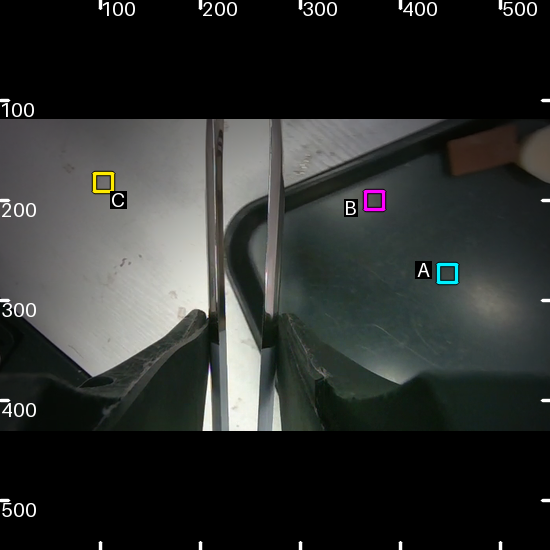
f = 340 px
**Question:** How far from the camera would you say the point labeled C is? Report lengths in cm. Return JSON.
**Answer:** {"result_cm": 25.3}

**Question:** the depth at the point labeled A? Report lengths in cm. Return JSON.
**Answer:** {"result_cm": 24.7}

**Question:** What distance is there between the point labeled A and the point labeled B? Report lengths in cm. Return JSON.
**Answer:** {"result_cm": 7.3}

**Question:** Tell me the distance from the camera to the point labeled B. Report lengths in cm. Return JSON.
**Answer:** {"result_cm": 23.9}

